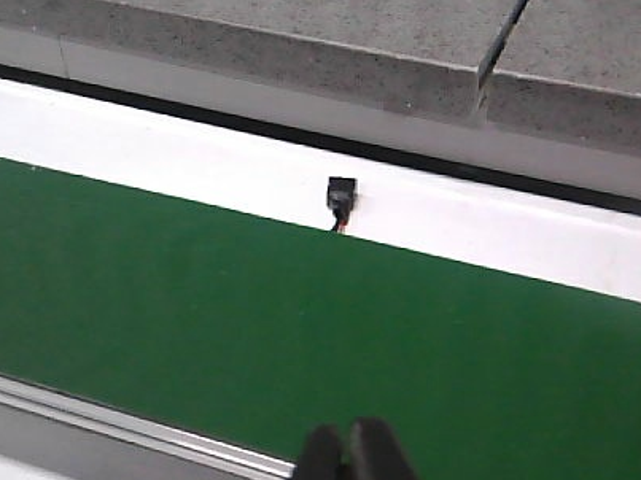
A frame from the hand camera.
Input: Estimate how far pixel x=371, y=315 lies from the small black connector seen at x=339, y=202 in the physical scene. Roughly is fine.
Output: 18 centimeters
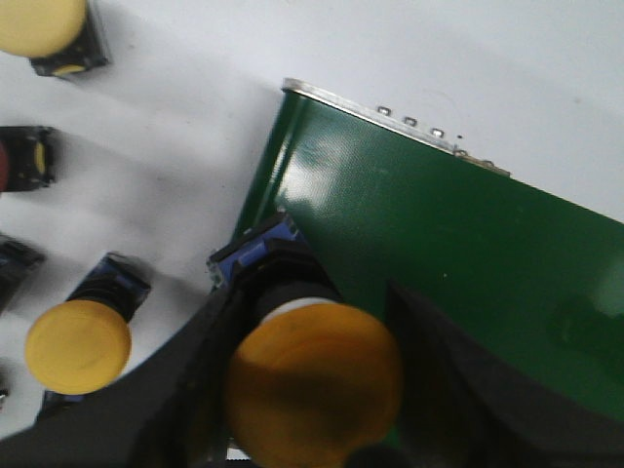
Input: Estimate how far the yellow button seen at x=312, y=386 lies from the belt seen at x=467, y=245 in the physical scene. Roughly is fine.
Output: 15 centimeters
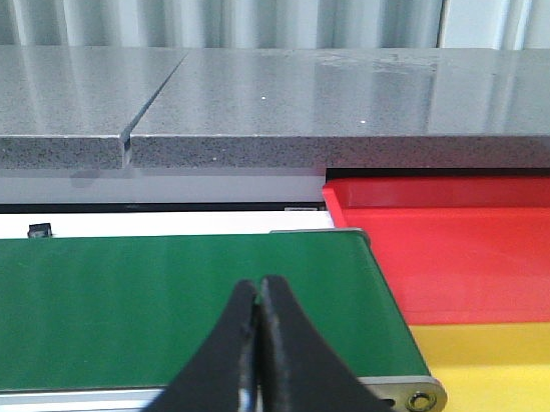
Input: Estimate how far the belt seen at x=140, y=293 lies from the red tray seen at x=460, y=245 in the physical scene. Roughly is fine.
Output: 33 centimeters
